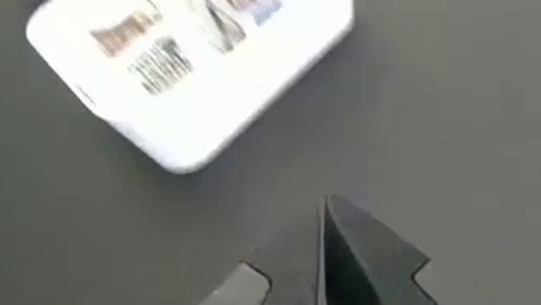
Q: How far is the spot at column 62, row 28 from the spot at column 339, row 284?
(A) 20.8 centimeters
(B) 30.6 centimeters
A: (B)
Q: Distance from camera to the spot at column 251, row 66 minus distance to the spot at column 484, row 235: what is it?
(A) 2.7 centimeters
(B) 4.2 centimeters
A: (B)
Q: For this image, determine the depth of the spot at column 95, row 64.
(A) 58.7 centimeters
(B) 17.4 centimeters
(C) 31.9 centimeters
A: (C)
Q: ok so the spot at column 70, row 61 and the spot at column 339, row 284, which one is further away from the camera in this shot
(A) the spot at column 339, row 284
(B) the spot at column 70, row 61
A: (B)
